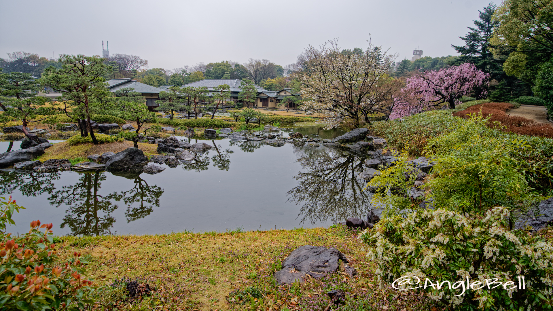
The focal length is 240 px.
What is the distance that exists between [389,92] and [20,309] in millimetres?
26535

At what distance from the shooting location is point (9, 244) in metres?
1.86

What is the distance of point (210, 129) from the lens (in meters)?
23.4

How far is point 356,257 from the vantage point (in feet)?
17.6

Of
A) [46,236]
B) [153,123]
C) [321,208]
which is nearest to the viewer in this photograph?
[46,236]

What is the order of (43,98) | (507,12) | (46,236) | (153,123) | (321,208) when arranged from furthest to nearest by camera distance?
(153,123), (507,12), (43,98), (321,208), (46,236)

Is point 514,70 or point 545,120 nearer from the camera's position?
point 545,120

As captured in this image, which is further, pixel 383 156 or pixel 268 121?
pixel 268 121

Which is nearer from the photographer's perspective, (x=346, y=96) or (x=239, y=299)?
(x=239, y=299)

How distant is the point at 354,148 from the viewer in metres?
18.3

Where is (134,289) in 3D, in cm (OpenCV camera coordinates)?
(-235, 221, 403)

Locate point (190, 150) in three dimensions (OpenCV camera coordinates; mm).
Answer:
(-6341, -392, 17938)

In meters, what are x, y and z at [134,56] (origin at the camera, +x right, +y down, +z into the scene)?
(-38.47, -26.88, 66.31)

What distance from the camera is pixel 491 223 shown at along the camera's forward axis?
282 centimetres

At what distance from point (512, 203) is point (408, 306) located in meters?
2.85

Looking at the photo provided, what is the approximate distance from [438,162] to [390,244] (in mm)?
2398

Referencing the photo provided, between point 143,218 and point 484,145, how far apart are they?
9.27 metres

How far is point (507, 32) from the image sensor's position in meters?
17.4

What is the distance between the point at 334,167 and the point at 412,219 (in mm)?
11236

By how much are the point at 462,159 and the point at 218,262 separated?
5.02 meters

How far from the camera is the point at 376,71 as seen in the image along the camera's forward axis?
2083cm

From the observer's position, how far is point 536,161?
6.47 metres

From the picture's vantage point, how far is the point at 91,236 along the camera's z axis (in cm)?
682
